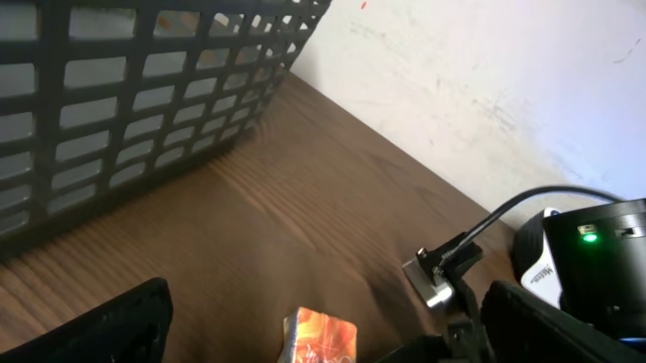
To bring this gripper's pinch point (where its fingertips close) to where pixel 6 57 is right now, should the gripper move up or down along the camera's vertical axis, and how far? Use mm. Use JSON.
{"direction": "up", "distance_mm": 75}

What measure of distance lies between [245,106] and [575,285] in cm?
26.3

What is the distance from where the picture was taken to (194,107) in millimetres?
220

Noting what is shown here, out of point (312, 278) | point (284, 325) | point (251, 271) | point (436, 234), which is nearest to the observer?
point (284, 325)

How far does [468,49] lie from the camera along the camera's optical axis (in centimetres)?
51.0

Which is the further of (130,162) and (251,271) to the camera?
(251,271)

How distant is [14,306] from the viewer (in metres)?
0.18

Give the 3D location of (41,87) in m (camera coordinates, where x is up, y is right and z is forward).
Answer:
(0.036, -0.108, 0.123)

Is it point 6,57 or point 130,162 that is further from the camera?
point 130,162

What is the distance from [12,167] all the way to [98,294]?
0.325ft

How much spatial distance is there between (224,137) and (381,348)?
0.23 metres

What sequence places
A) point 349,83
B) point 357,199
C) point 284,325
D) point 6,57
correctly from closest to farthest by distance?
1. point 6,57
2. point 284,325
3. point 357,199
4. point 349,83

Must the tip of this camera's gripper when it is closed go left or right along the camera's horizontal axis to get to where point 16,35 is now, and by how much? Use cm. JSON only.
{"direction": "left", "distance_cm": 10.1}

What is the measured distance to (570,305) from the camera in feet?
0.56

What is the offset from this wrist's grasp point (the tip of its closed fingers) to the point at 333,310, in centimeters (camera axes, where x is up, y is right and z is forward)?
(-7.7, 0.8, 18.8)

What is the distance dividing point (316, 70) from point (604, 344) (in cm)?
60.3

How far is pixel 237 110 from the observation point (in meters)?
0.28

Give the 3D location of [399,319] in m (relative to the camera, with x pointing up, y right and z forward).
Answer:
(-0.132, 0.070, 0.313)

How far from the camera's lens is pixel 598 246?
0.523ft

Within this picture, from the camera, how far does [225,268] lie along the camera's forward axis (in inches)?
10.29

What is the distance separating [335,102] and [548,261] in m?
0.42

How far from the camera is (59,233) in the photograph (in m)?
0.22

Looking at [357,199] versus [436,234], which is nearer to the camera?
[357,199]

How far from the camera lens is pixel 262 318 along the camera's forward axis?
0.811 ft

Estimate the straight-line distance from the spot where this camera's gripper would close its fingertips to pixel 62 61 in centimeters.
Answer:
12.9

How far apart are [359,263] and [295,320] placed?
120 millimetres

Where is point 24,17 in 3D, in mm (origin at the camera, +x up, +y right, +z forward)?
(55, -101, 110)
